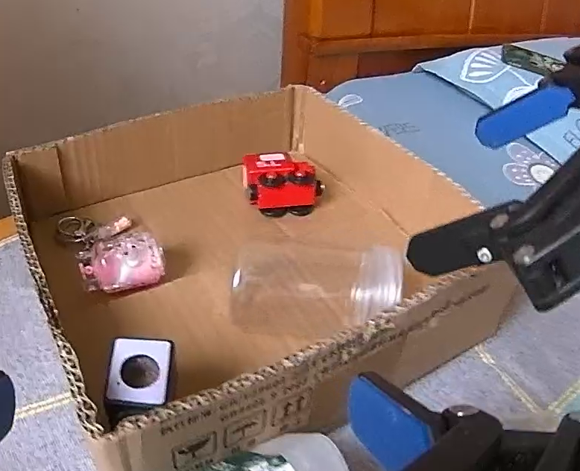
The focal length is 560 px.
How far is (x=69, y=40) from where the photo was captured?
2.689 feet

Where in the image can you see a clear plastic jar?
(316, 285)

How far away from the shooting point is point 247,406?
22.1 cm

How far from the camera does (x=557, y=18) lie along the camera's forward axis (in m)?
1.110

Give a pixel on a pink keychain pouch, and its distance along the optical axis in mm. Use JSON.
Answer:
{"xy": [120, 261], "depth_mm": 320}

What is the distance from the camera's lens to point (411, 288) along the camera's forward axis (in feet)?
1.170

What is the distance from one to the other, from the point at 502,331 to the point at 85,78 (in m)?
0.783

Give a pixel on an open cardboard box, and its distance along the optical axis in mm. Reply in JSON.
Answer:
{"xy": [338, 365], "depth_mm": 244}

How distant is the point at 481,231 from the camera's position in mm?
183

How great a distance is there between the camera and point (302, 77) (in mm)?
898

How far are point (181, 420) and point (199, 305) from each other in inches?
5.12

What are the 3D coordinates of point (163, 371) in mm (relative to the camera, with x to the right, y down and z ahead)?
(-53, 59, 230)

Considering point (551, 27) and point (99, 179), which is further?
point (551, 27)

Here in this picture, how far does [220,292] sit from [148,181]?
0.135 metres

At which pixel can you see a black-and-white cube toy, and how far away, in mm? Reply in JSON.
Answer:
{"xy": [141, 370], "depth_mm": 237}

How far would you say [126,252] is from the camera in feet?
1.057

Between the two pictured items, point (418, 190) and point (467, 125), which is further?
point (467, 125)

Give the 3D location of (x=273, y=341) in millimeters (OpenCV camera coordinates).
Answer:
(-9, 60, 313)

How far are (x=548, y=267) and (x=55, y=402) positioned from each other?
0.256m

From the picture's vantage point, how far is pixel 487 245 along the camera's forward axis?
18.3cm

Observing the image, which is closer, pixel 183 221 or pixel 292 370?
pixel 292 370

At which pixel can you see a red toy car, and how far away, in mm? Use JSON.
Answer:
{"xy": [279, 184], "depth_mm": 395}
